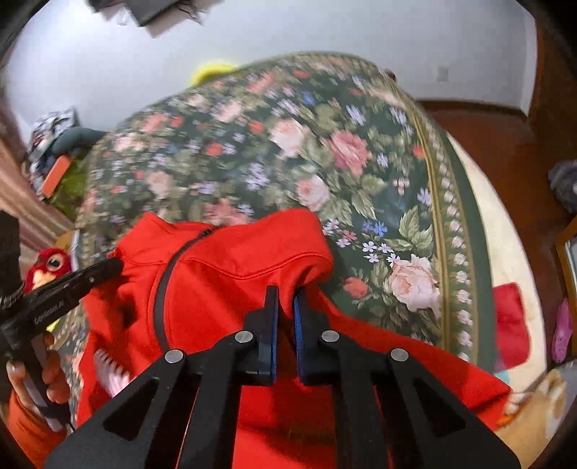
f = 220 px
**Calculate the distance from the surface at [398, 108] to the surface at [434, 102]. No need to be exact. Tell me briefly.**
117 cm

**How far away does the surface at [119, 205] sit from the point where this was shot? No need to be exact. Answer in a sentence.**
That's 33 cm.

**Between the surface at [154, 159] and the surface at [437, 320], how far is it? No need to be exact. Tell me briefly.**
approx 46 cm

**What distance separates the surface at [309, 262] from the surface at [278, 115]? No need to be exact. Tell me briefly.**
Just about 21 cm.

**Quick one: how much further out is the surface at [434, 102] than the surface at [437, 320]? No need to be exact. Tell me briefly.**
77 cm farther.

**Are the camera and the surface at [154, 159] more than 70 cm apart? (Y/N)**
N

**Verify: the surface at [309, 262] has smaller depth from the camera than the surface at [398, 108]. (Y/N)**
Y

